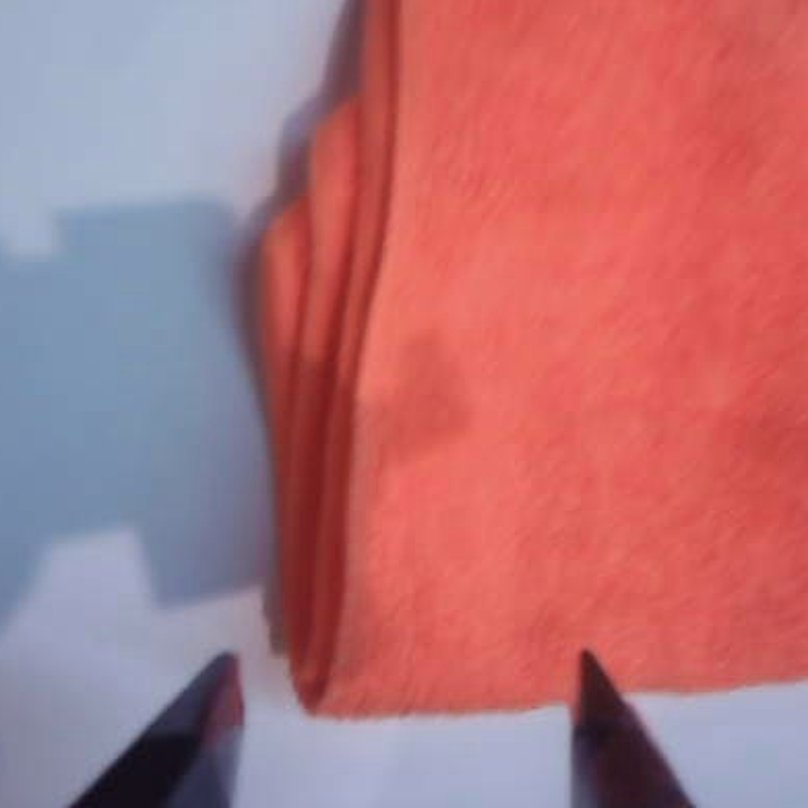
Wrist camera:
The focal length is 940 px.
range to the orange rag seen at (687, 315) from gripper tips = 10.0 centimetres
